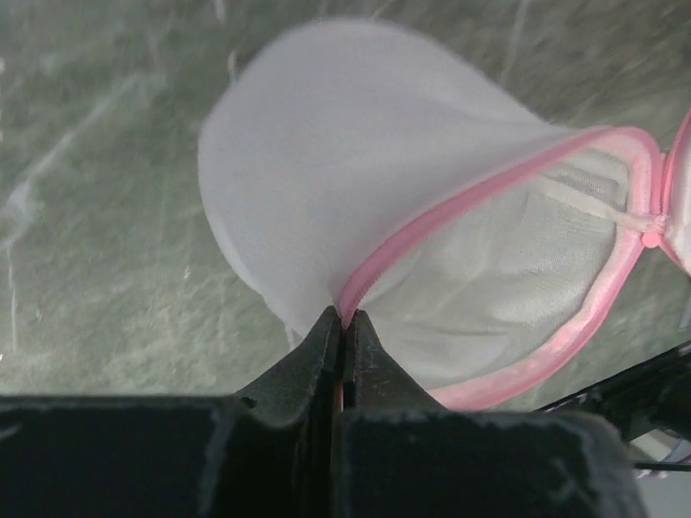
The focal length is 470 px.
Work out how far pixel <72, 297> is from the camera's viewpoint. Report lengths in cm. 25.2 cm
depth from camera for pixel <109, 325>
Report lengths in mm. 262 mm
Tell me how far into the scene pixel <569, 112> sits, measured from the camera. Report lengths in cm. 32.9 cm
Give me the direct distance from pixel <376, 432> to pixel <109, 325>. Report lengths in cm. 26.6 cm
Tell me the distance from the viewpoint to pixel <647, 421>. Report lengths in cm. 46.2 cm
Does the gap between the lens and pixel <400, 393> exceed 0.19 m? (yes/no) no
